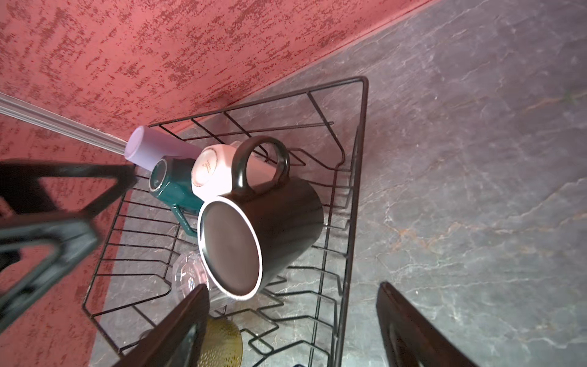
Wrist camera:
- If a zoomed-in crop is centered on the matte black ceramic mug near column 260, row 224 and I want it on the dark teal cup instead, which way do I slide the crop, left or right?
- left
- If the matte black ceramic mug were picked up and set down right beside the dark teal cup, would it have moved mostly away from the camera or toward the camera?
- away from the camera
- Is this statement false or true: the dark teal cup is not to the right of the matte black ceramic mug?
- true
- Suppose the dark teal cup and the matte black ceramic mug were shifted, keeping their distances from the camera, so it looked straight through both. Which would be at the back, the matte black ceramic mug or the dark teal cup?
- the dark teal cup
